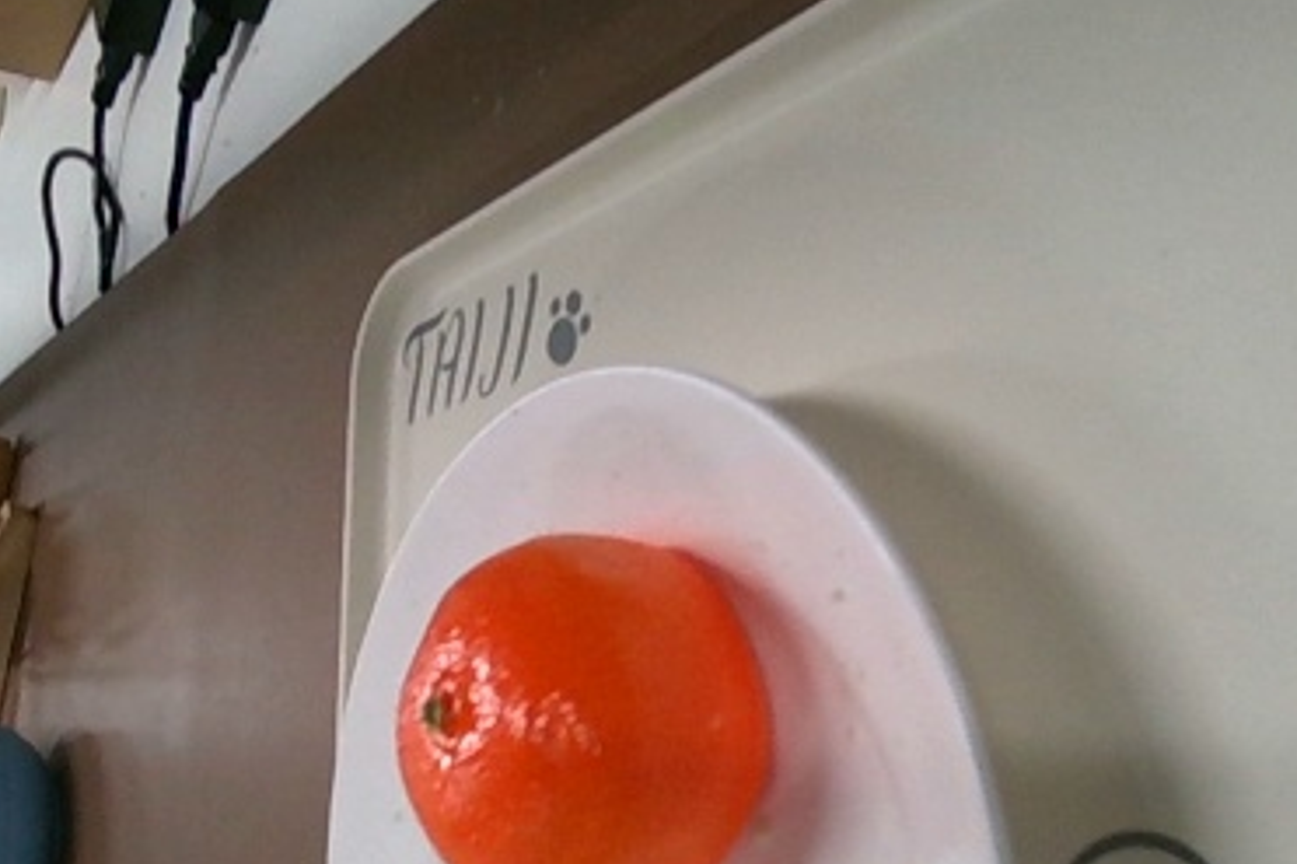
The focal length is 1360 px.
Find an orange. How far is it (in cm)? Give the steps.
Pixel: (582, 701)
Edge pixels: (396, 727), (770, 727)
Apparent size = 770 − 396 = 374 px
True size ≈ 7.1 cm
Depth = focal length × true size / apparent size = 1360 × 7.1 / 374 = 25.8 cm
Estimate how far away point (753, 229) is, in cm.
28.8
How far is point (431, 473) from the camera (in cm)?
40.3
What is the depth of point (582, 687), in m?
0.24
